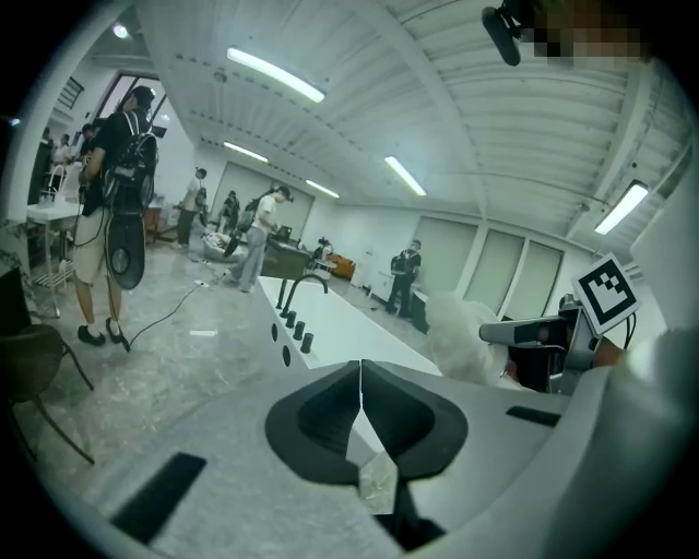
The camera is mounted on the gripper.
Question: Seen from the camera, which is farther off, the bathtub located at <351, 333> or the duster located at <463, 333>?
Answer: the bathtub

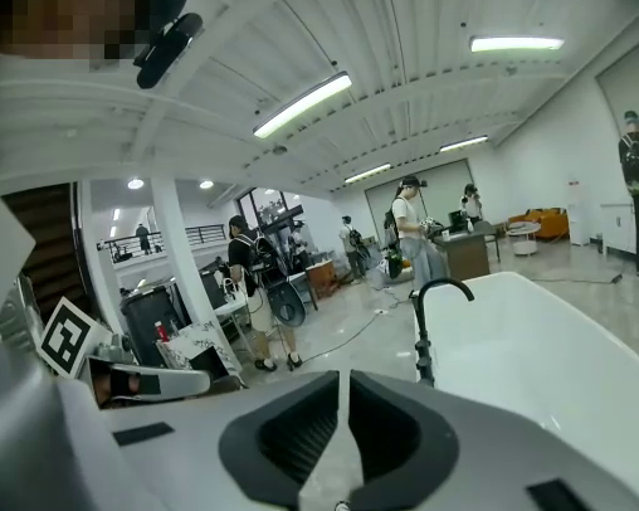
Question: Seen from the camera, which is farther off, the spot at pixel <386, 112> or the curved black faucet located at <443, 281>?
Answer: the spot at pixel <386, 112>

